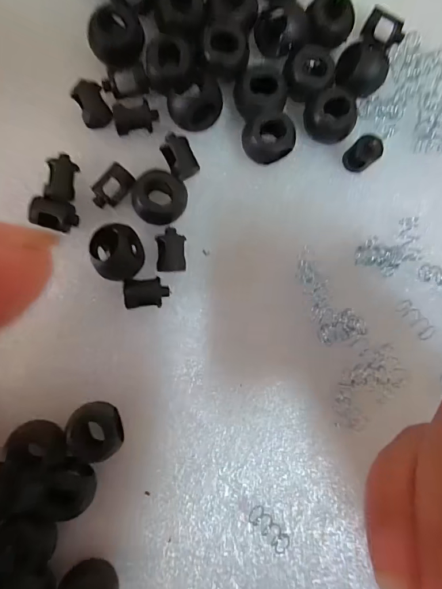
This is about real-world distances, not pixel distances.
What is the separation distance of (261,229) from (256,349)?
43mm

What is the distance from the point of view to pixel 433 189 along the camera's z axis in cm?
14.4

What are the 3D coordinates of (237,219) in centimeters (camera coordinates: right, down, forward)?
(0.6, -2.7, 13.7)

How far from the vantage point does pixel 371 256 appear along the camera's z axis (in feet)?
0.45

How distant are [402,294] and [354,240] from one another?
26mm

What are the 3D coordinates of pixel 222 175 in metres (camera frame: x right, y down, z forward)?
(0.001, -0.042, 0.136)

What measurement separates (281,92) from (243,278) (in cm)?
6.4

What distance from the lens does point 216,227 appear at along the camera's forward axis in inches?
5.37

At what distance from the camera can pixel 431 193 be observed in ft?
0.47

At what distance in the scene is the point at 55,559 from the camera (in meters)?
0.12

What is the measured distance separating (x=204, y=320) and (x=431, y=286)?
8.3 cm

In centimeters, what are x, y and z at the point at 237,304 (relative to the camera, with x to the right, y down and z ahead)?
(0.6, 0.4, 13.8)

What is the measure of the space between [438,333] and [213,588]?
0.12m

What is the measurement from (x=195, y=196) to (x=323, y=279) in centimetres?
5.3

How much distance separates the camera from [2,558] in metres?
0.12

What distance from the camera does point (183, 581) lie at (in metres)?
0.13

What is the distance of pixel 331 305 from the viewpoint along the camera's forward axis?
0.446 feet

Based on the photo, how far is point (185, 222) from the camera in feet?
0.44
